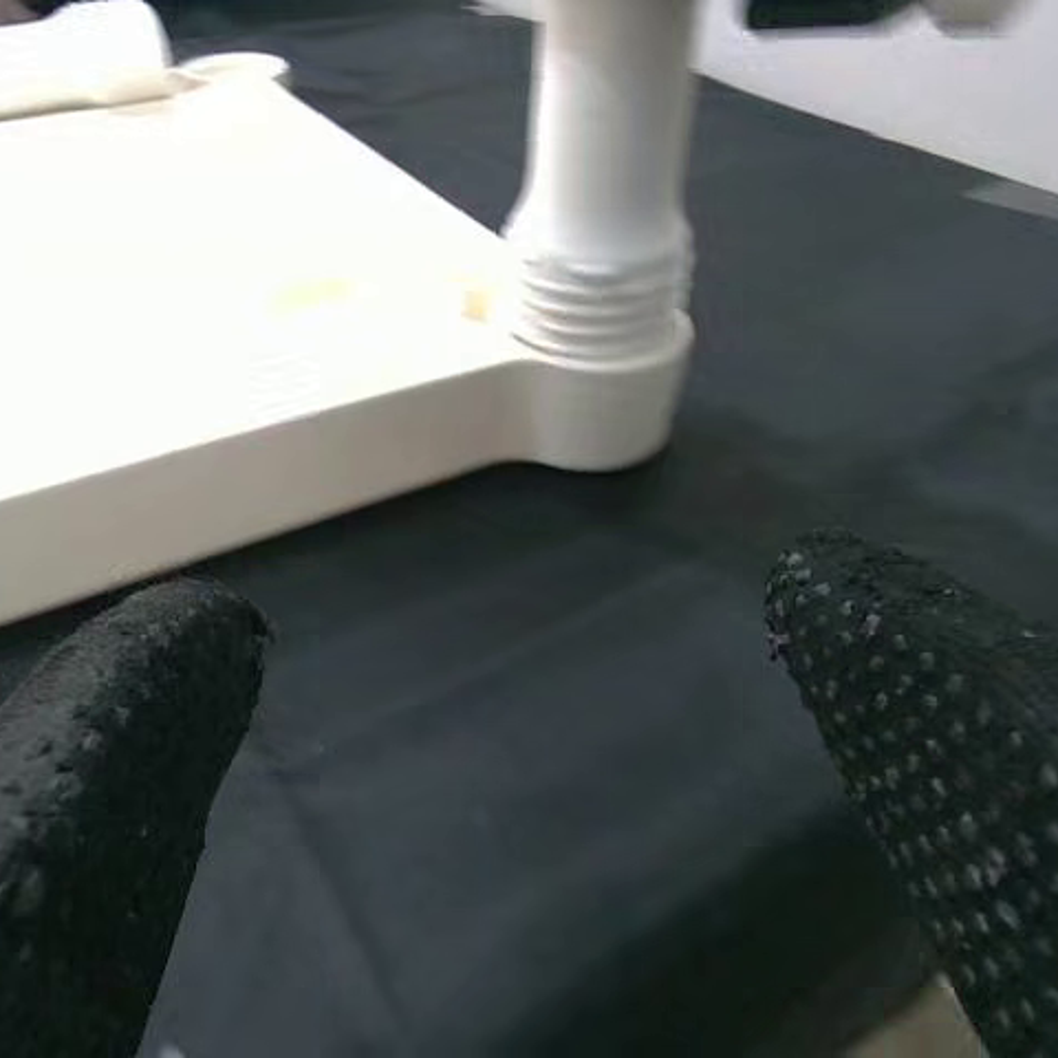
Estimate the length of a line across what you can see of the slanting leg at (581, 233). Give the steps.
Physical span ≈ 4.9 cm
Edge pixels: (508, 231), (688, 236)
Span in pixels = √((688 − 508)² + (236 − 231)²) = 180 px
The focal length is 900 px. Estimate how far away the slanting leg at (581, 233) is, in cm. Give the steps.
Depth = focal length × physical span ÷ span in pixels = 900 × 4.9 ÷ 180 = 24.5 cm
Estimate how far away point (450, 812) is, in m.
0.194
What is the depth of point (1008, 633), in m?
0.075
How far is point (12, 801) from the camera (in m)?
0.060
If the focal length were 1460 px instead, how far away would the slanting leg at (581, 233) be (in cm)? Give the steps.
Depth = focal length × physical span ÷ span in pixels = 1460 × 4.9 ÷ 180 = 39.7 cm
